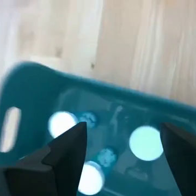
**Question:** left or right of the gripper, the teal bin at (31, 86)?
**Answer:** left

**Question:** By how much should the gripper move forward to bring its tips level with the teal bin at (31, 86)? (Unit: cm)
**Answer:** 7.2 centimeters

